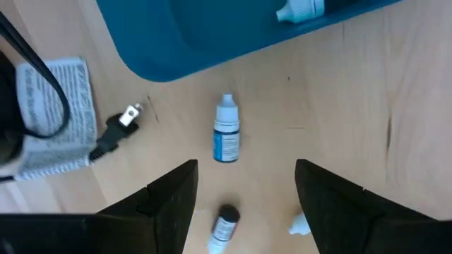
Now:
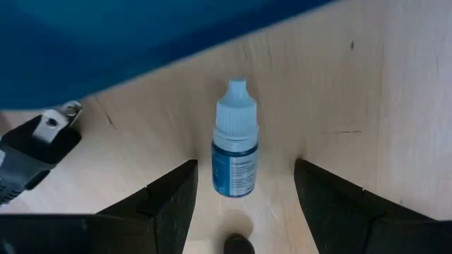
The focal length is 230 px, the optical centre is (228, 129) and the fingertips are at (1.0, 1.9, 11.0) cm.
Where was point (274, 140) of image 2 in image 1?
[252, 130]
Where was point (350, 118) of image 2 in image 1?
[295, 120]
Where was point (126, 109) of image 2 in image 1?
[167, 111]
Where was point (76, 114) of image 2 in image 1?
[140, 112]
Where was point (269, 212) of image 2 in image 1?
[250, 182]
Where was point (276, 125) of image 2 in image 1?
[252, 121]
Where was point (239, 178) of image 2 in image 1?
[227, 149]
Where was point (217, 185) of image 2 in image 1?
[215, 155]
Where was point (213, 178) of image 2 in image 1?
[213, 151]
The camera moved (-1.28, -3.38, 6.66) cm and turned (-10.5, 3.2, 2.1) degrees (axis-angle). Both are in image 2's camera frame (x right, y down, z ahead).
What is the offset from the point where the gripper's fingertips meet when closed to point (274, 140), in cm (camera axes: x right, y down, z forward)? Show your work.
In image 1: (252, 130)
Lens distortion: small
Without the rotation = (252, 130) rotated by (10.5, -3.2, -2.1) degrees = (239, 87)
Shift in y = 87 - 140 = -53 px
Pixels from centre = 87 - 129 = -42 px
Depth = (focal length * move down - pixels from centre * move ahead) / shift = (230 * (-3.38) - (-42) * 6.66) / (-53) = (-777.4 - (-279.72)) / (-53) = -497.68 / (-53) = 9.4 cm
Right of the camera = (x - centre x) * depth / focal length = (274 - 228) * 9.4 / 230 = 1.9 cm
Down from the camera = (y - centre y) * depth / focal length = (140 - 129) * 9.4 / 230 = 0.4 cm
From the fingertips = (right, down, depth) - fingertips = (1.9, 0.4, 9.4) - (1.0, 1.9, 11.0) = (0.9, -1.5, -1.6) cm
Would closing now pinch that exact spot? no
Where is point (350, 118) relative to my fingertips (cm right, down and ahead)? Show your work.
In image 1: (295, 120)
Lens distortion: small
Without the rotation = (295, 120) rotated by (10.5, -3.2, -2.1) degrees = (282, 75)
Shift in x = 282 - 350 = -68 px
Pixels from centre = 282 - 228 = 54 px
Depth = (focal length * move right - pixels from centre * move ahead) / shift = (230 * (-1.28) - 54 * 6.66) / (-68) = (-294.4 - 359.64) / (-68) = -654.04 / (-68) = 9.6 cm
Right of the camera = (x - centre x) * depth / focal length = (350 - 228) * 9.6 / 230 = 5.1 cm
Down from the camera = (y - centre y) * depth / focal length = (118 - 129) * 9.6 / 230 = -0.5 cm
From the fingertips = (right, down, depth) - fingertips = (5.1, -0.5, 9.6) - (1.0, 1.9, 11.0) = (4.1, -2.4, -1.4) cm
Would closing now pinch that exact spot? no
